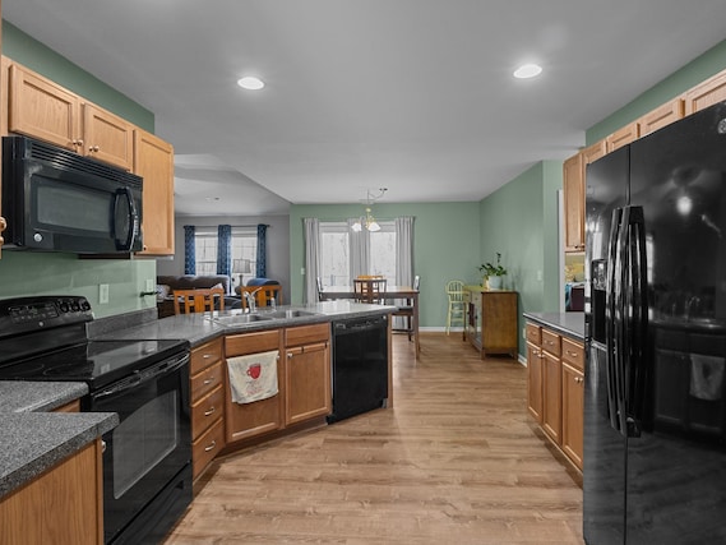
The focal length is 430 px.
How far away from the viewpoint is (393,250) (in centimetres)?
839

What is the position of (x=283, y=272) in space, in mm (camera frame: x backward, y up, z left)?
(-10379, 1, 1901)

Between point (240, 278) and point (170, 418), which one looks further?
point (240, 278)

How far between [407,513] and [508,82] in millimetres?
2660

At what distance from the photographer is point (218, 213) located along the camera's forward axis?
10230 millimetres

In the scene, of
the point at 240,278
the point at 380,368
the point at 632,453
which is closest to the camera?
the point at 632,453

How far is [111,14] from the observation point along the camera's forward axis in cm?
205

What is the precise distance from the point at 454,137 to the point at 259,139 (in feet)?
6.05

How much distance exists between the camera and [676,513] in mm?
1277

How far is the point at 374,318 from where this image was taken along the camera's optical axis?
12.0 ft

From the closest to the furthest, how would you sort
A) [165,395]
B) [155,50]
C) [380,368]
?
[165,395] → [155,50] → [380,368]

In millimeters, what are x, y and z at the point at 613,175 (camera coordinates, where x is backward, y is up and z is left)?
(-1593, 354, -913)

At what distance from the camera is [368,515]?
86.0 inches

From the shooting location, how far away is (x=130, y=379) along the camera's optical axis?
169 centimetres

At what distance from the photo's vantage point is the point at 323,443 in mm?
3060

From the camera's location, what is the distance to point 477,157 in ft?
16.0

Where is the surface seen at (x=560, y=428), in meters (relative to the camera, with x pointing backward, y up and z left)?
(-2.70, -0.96, -1.22)

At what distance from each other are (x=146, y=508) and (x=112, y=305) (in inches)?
57.3

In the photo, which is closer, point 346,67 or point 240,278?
point 346,67

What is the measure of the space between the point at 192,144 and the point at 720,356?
4.33 meters

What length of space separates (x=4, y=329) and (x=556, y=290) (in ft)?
16.0

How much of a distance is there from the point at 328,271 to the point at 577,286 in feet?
14.7
